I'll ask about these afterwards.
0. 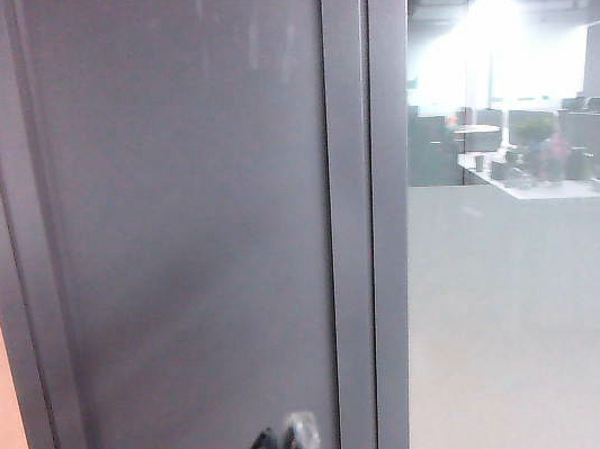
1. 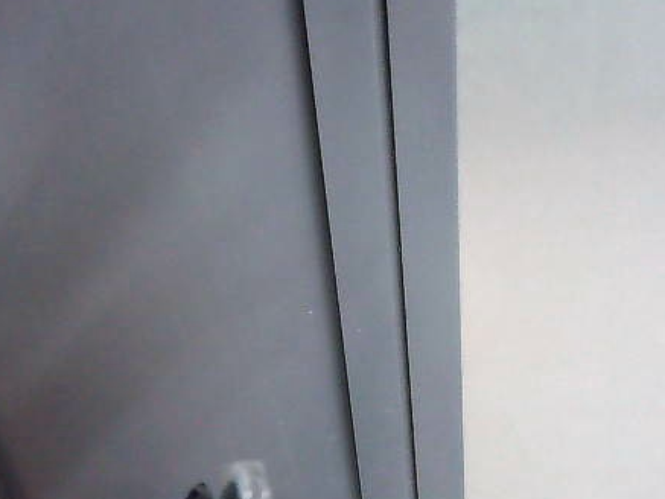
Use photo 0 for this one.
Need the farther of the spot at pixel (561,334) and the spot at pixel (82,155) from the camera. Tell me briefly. Looks like the spot at pixel (561,334).
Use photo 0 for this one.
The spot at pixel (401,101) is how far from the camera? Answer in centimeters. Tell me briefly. Roughly 33.8 centimeters.
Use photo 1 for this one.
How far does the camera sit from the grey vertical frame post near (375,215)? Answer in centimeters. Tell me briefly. Estimated at 30.2 centimeters.
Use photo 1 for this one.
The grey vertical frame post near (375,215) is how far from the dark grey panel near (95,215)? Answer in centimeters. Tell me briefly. Looks like 12.5 centimeters.
